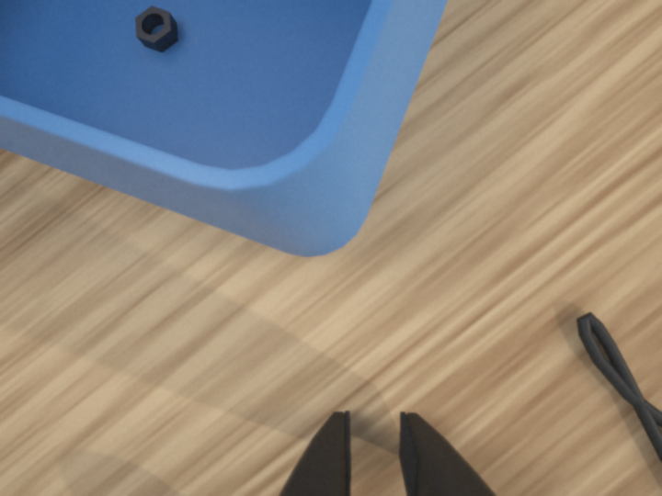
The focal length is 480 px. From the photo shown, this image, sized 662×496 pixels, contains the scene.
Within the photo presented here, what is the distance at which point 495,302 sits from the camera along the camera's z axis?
5.97 inches

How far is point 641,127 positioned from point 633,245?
4.0 cm

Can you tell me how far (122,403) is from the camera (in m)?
0.159

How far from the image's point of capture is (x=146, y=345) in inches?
6.37

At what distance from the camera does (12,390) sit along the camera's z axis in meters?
0.164

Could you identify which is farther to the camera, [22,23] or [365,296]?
[22,23]

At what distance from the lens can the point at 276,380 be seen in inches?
6.11

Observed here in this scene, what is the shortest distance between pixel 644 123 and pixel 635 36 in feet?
0.102

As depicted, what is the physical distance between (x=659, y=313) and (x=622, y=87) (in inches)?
2.93

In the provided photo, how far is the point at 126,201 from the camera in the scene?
0.561ft

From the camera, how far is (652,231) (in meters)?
0.150

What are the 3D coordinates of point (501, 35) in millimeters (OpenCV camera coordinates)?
(59, -74, 166)

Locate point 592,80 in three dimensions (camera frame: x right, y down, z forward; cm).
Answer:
(8.8, -5.6, 16.0)

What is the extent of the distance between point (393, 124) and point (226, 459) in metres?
0.118

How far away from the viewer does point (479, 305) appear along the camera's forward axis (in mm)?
152
